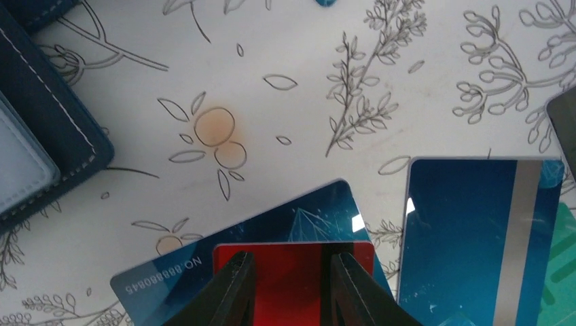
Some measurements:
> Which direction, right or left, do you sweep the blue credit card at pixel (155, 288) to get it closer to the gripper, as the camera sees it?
right
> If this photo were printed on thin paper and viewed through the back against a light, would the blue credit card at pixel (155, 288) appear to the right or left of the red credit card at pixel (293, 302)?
right
